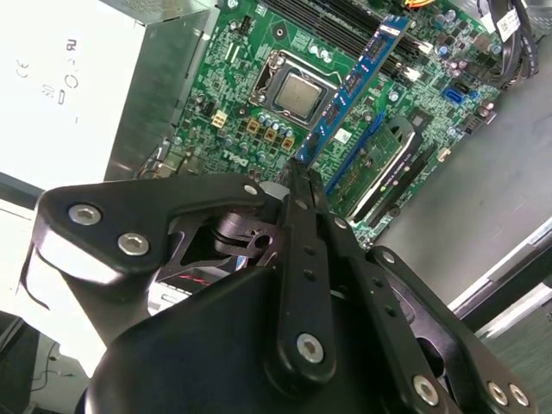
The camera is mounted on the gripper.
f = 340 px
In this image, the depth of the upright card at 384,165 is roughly 26 cm.
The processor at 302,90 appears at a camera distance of 30 cm.
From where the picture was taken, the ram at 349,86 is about 18 cm away.
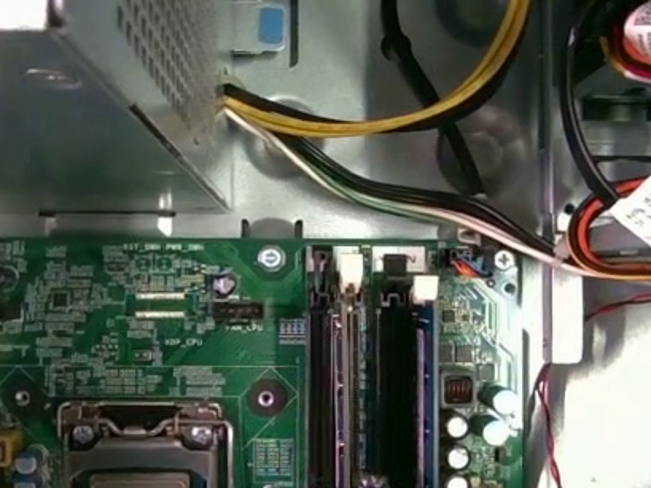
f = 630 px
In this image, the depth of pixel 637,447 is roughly 21 cm.
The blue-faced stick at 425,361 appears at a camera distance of 18 cm.
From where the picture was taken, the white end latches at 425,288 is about 18 cm away.
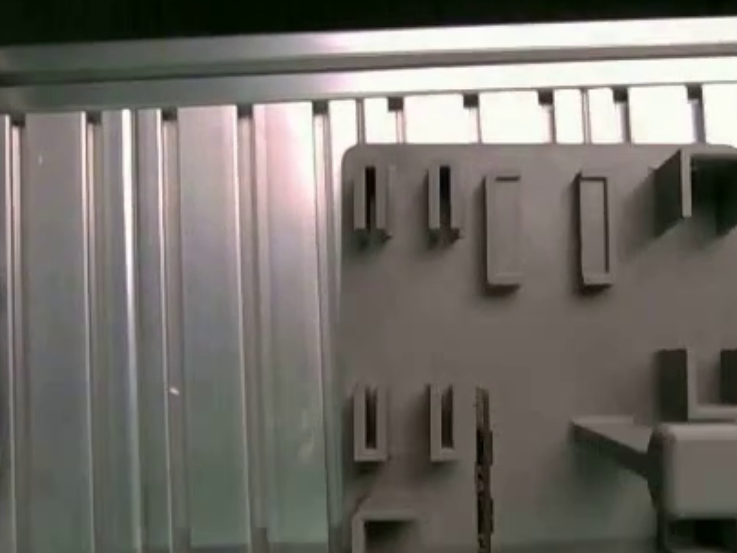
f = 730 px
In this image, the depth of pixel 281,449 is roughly 37 cm.
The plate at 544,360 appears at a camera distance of 36 cm.
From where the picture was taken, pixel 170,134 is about 40 cm away.
